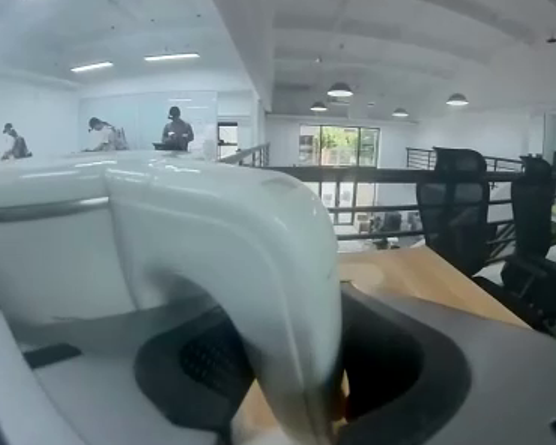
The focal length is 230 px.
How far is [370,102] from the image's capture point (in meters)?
5.67

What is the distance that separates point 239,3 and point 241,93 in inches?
169.73

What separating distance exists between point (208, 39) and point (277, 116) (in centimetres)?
290.6

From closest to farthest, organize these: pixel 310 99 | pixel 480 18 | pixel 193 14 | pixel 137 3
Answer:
pixel 480 18 → pixel 137 3 → pixel 193 14 → pixel 310 99

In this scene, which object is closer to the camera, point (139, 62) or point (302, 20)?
point (302, 20)

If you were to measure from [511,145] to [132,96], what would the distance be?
9.23 metres

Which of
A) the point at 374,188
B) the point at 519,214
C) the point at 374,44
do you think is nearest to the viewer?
the point at 519,214

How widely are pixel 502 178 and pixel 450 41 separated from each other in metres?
4.60

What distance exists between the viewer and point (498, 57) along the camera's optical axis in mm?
2804

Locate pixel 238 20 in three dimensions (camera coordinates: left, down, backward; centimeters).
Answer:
(38.7, -160.7, -139.3)

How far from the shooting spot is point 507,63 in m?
2.65

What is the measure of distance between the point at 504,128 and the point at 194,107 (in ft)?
24.52

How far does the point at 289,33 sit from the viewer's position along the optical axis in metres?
3.65

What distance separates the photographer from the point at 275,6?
2879 millimetres

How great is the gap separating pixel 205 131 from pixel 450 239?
5.52 meters

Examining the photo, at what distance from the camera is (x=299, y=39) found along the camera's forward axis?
3892 millimetres

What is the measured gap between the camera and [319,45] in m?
4.09

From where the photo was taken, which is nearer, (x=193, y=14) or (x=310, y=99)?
(x=193, y=14)

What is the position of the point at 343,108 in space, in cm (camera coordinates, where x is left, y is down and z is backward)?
(-191.6, -334.7, -596.1)

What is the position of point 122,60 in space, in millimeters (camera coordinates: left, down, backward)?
(4155, -3804, -4341)

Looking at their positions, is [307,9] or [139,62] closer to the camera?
[307,9]

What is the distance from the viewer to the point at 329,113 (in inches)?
238.56

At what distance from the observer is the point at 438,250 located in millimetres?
1017
